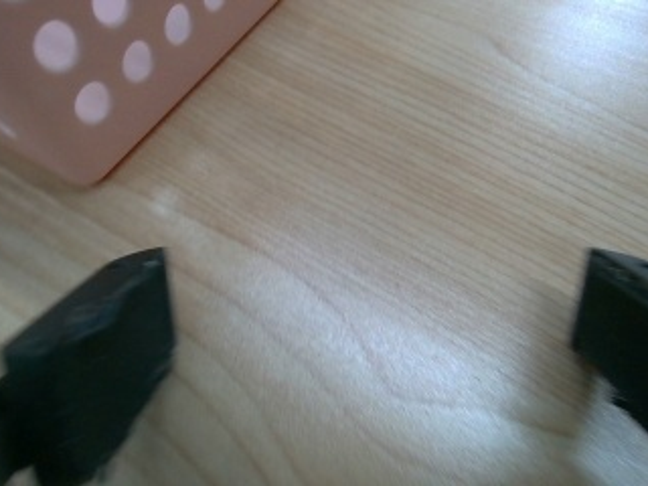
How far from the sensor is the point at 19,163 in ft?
0.399

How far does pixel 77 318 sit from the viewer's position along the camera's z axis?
63mm

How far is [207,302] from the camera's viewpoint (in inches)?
4.05

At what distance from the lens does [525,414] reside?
0.297 ft

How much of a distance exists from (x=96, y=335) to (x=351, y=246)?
0.201ft

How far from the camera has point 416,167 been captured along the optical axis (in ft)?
0.387

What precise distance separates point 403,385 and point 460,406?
0.012 m

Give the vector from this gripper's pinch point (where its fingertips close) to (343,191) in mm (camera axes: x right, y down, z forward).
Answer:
(-6, -20, 3)

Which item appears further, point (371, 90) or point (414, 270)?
point (371, 90)

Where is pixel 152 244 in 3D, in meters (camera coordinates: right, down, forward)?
(-0.042, 0.000, 0.110)

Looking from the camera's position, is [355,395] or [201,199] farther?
[201,199]

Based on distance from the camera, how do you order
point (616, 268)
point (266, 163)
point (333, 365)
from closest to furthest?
point (616, 268), point (333, 365), point (266, 163)

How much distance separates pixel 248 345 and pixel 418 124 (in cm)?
7.6

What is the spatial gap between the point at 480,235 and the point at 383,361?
0.131 feet

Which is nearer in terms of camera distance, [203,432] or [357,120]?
[203,432]

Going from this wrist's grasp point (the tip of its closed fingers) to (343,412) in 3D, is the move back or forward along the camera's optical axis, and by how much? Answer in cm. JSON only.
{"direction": "back", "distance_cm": 2.0}

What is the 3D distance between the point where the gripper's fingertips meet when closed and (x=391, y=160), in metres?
0.030

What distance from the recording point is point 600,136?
0.397 feet

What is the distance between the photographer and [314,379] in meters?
0.095

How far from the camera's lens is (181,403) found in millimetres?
93

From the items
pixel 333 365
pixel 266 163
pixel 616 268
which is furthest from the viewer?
pixel 266 163

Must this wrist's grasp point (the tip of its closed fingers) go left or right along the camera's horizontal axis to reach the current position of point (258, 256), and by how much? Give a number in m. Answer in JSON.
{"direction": "left", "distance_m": 0.027}

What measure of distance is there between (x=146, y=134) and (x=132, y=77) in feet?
0.066

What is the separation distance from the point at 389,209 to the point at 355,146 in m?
0.022

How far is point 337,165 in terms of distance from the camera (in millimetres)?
119

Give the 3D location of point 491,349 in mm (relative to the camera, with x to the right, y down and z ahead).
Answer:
(37, 24, 97)

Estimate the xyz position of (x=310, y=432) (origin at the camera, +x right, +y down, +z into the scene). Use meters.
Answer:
(-0.003, 0.039, 0.090)
